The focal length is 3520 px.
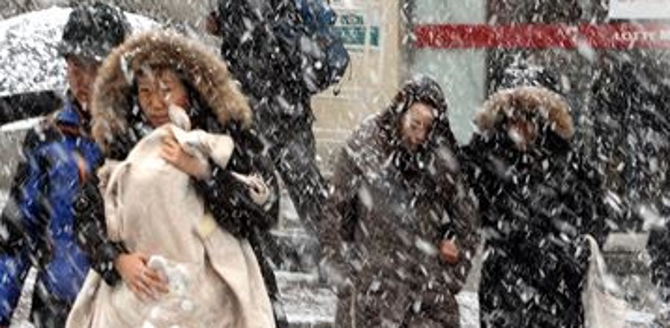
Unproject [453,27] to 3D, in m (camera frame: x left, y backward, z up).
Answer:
(-0.93, -27.52, 1.07)

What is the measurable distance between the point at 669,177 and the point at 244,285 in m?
17.3

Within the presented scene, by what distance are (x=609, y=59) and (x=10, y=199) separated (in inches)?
652

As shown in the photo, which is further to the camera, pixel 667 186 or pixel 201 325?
pixel 667 186

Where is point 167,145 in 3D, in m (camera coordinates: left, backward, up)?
(0.47, -9.81, 0.05)

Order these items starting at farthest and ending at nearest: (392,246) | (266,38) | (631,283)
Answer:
(631,283) > (266,38) > (392,246)

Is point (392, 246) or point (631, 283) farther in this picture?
point (631, 283)

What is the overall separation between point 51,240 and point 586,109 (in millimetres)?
16668

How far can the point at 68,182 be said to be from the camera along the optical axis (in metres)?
10.8

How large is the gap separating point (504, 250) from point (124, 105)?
12.0 feet

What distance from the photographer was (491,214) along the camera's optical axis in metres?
13.6

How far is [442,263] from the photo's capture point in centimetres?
1362

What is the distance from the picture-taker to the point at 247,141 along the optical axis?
33.7ft

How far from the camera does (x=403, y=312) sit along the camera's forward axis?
534 inches

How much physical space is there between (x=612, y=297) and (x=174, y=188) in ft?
13.0

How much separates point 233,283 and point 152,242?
0.84ft

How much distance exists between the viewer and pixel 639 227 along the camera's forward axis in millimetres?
26705

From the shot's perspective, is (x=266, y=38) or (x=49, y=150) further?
(x=266, y=38)

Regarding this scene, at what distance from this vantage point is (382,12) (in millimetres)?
27064

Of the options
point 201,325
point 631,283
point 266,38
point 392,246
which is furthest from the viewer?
point 631,283

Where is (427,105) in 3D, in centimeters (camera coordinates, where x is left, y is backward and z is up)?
(-36, -1363, 22)

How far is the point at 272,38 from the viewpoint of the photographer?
18.8 m

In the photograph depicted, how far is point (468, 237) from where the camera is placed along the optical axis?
1360cm
